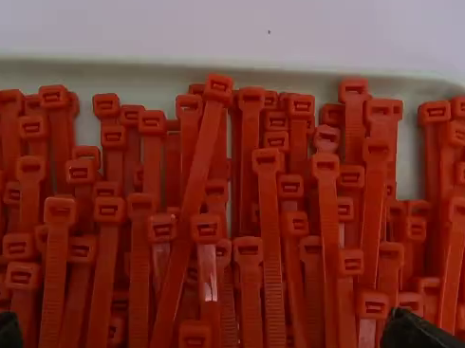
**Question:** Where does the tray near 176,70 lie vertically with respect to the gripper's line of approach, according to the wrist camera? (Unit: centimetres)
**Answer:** up: 5.4

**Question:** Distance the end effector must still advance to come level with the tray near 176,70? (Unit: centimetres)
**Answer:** 7.4

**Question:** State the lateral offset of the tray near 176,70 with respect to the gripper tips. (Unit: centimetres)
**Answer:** left: 1.0

